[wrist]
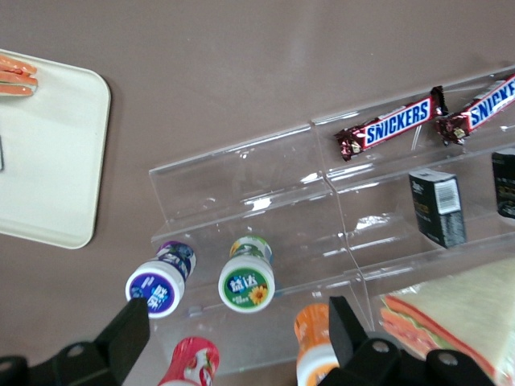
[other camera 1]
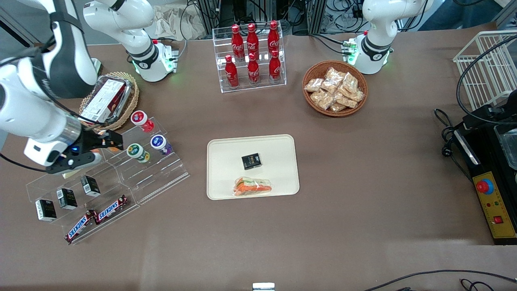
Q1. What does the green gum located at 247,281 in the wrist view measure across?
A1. Roughly 5.2 centimeters.

